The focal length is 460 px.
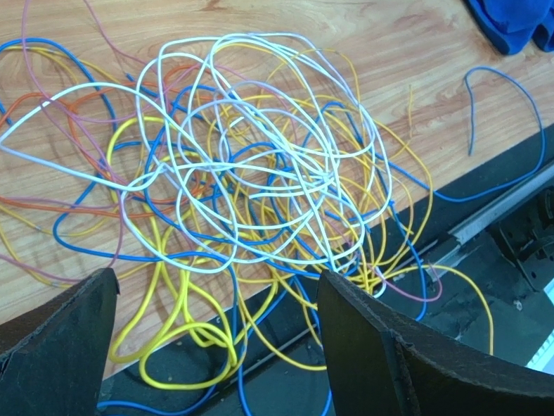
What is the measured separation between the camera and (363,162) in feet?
1.205

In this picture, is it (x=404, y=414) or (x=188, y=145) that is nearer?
(x=404, y=414)

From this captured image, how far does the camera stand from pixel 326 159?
13.39 inches

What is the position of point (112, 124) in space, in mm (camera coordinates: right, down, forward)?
(-99, -50, 265)

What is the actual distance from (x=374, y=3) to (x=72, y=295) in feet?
1.462

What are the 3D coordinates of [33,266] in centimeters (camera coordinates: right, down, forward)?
(-12.1, 2.9, 21.2)

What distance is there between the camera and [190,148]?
0.283 m

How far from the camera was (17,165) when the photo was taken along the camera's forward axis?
0.225 metres

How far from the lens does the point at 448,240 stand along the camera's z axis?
0.395 metres

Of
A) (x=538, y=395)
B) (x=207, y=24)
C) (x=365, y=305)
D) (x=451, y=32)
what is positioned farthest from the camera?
(x=451, y=32)

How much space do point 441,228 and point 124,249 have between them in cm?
27.2

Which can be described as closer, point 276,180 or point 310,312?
point 310,312

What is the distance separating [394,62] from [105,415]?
388mm

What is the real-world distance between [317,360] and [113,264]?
13.8cm

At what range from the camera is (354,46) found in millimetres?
426

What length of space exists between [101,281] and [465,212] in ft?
1.235

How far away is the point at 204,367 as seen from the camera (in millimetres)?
244

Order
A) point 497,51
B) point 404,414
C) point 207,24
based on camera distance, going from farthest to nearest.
point 497,51
point 207,24
point 404,414

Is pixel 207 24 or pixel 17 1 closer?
pixel 17 1

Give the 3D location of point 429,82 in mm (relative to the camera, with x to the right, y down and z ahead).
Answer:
(147, -122, 471)

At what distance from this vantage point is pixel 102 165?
250mm

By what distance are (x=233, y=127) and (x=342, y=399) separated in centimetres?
22.7

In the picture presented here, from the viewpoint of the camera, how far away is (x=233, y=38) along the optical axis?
344 millimetres
